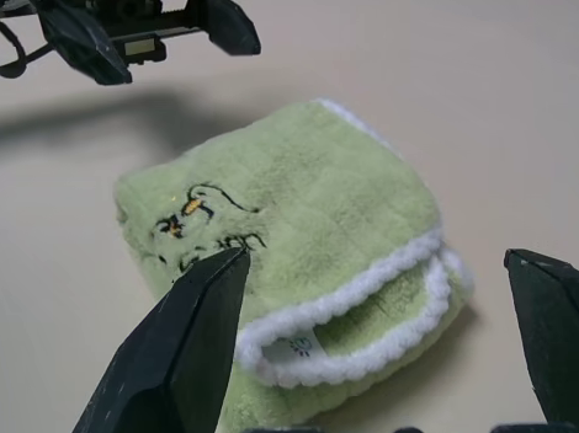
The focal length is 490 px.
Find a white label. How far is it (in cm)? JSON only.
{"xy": [302, 346], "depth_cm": 18.5}
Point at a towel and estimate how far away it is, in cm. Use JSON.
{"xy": [357, 284], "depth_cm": 19.6}
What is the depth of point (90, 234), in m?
0.274
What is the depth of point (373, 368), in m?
0.186
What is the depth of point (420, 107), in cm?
39.7
